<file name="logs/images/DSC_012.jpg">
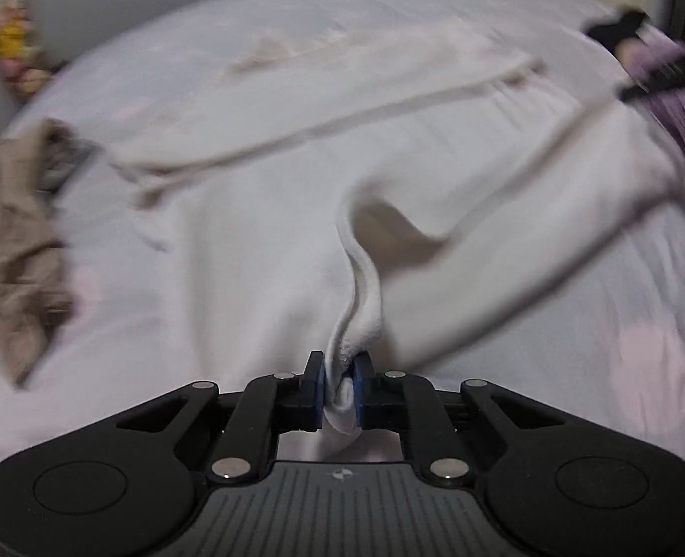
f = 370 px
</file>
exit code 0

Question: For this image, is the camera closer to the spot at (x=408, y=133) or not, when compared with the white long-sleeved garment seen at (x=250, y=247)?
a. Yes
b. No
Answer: b

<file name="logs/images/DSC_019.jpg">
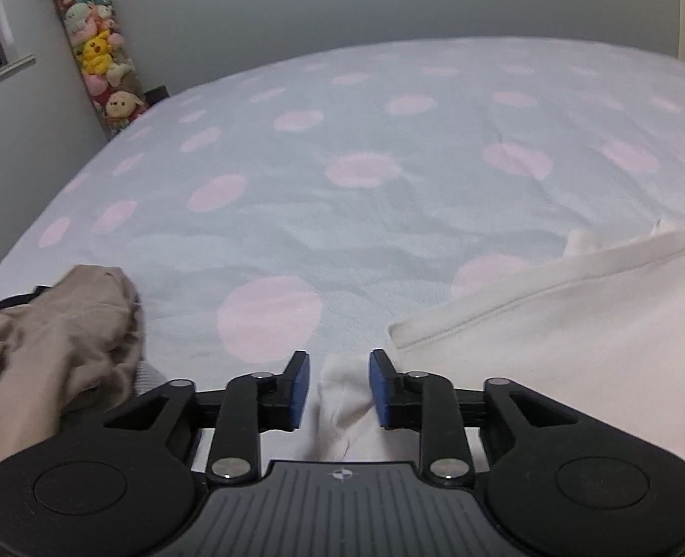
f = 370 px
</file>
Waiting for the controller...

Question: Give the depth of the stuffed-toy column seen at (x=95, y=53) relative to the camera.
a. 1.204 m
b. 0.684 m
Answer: a

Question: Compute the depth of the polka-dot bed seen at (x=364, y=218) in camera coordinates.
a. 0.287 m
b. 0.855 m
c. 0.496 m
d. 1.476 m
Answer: a

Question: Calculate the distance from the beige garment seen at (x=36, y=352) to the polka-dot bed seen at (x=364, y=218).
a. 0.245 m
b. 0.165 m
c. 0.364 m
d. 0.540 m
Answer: a

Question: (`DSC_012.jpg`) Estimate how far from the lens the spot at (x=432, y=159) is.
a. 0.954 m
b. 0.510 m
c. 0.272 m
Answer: c

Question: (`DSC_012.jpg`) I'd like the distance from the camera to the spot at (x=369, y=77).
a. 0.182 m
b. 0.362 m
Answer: b

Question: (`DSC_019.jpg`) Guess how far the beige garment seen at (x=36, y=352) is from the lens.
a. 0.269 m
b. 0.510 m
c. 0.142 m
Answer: c

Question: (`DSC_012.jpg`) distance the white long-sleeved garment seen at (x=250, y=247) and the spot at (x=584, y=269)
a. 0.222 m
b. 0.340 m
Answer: a

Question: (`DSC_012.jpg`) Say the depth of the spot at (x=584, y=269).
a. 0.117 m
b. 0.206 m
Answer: b

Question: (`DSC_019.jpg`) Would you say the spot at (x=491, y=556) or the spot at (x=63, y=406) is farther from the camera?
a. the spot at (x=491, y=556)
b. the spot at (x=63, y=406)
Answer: b

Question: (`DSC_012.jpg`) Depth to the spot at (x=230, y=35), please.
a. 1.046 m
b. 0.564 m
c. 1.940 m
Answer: b

